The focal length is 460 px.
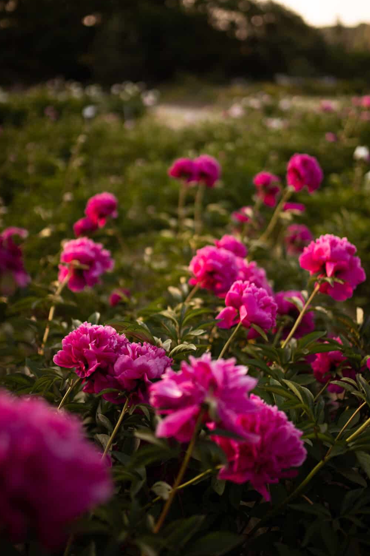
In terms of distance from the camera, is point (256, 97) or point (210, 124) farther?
point (256, 97)

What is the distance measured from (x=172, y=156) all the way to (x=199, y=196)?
3.22 metres

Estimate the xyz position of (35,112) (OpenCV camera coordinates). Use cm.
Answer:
(-230, -255, 701)

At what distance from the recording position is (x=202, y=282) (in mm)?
1272

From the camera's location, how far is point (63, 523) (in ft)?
1.27

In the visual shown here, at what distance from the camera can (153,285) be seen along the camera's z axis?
7.89 feet

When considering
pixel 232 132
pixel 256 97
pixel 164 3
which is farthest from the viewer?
pixel 164 3

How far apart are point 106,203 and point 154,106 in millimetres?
10254

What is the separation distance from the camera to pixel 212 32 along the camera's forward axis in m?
20.0

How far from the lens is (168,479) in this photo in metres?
0.94

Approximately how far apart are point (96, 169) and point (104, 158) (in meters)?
0.43

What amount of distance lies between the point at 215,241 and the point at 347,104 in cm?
697

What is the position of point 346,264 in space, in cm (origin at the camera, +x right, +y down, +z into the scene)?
(41, -3, 114)

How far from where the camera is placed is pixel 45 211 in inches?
131

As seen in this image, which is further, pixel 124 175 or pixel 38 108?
pixel 38 108

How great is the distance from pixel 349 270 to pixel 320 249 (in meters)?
0.10

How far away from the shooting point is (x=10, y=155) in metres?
4.60

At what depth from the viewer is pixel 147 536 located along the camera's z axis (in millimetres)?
631

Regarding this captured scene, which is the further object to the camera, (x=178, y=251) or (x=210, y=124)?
(x=210, y=124)

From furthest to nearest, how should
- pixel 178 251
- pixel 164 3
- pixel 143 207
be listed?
pixel 164 3, pixel 143 207, pixel 178 251

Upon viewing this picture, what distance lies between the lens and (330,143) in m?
5.32

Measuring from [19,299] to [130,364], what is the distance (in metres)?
1.00

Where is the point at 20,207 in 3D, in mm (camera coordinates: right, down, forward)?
(-1291, -549, 3572)
